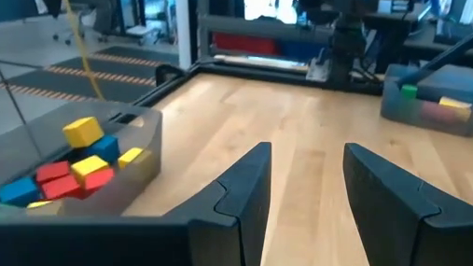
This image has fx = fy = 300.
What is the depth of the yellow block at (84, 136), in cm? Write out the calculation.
Real size ≈ 3.6 cm
Edges: (77, 121), (89, 145)
Size in the image = √((89 - 77)² + (145 - 121)²) = 27 px
Depth = focal length × real size / size in the image = 300 × 3.6 / 27 = 40.0 cm
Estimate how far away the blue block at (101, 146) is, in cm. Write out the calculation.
Real size ≈ 3.5 cm
Edges: (93, 144), (118, 152)
Size in the image = √((118 - 93)² + (152 - 144)²) = 26 px
Depth = focal length × real size / size in the image = 300 × 3.5 / 26 = 40.4 cm
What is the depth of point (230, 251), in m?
0.055
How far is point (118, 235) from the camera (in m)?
0.035
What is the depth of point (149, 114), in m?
0.418
